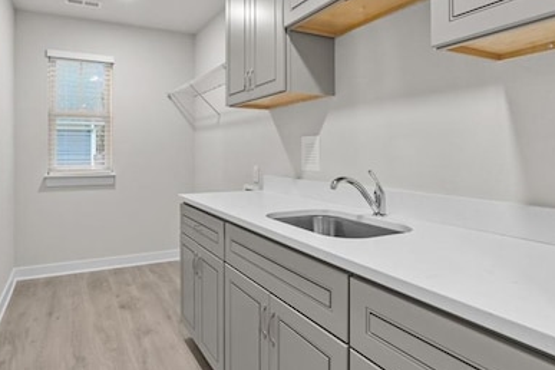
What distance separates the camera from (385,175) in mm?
1788

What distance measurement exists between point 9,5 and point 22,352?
276cm

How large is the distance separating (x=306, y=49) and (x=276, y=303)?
1.26 m

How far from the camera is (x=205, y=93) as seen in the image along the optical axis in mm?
3727

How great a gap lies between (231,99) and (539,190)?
169 centimetres

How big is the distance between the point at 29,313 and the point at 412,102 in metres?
3.00

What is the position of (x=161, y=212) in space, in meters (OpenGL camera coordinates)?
(-1.32, -0.30, -4.10)

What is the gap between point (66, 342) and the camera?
7.80 feet

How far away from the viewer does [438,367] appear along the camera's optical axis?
87cm

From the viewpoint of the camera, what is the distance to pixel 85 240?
3.70m

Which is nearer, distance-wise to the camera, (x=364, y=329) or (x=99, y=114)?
(x=364, y=329)

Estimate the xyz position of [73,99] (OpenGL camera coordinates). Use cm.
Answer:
(-211, 88, -354)

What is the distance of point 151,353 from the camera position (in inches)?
91.0

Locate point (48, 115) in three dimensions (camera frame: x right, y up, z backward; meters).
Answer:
(-2.31, 0.70, -3.43)

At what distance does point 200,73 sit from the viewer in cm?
399

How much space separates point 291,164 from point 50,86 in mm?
2664

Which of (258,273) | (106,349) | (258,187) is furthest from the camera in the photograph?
(258,187)

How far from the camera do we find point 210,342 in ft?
6.61

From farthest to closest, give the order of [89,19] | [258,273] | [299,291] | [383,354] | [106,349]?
[89,19] → [106,349] → [258,273] → [299,291] → [383,354]

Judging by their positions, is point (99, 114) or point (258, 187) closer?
point (258, 187)

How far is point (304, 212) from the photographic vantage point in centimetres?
189

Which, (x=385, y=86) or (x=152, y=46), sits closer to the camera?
(x=385, y=86)

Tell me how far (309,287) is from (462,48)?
875 millimetres
